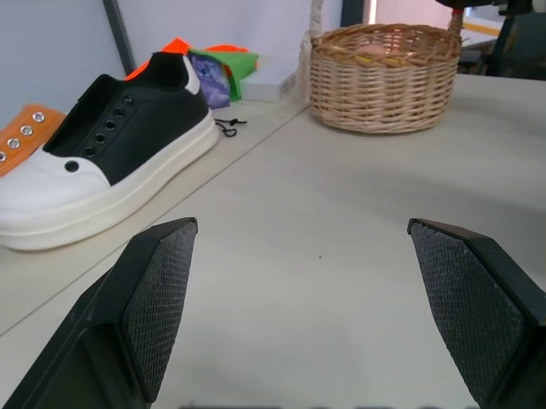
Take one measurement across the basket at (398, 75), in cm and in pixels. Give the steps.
Real size: about 18.4 cm
Opposite edges: (310, 86), (456, 69)
Size in the image = sqrt((456 - 310)^2 + (86 - 69)^2) = 147 px
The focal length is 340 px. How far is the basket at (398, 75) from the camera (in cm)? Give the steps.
Depth = focal length * real size / size in the image = 340 * 18.4 / 147 = 42.6 cm
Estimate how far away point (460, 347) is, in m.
0.077
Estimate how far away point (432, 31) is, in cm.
49.3
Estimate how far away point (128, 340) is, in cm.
6.0
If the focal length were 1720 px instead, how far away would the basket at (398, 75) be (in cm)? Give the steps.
Depth = focal length * real size / size in the image = 1720 * 18.4 / 147 = 215.3 cm
